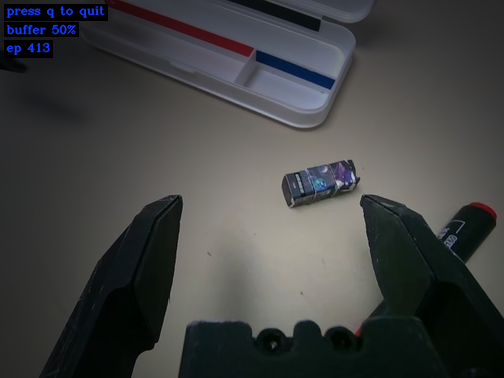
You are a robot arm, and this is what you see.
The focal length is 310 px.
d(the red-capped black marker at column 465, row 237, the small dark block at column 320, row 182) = 8 centimetres
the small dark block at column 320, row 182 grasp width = 2 centimetres
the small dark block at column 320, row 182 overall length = 4 centimetres
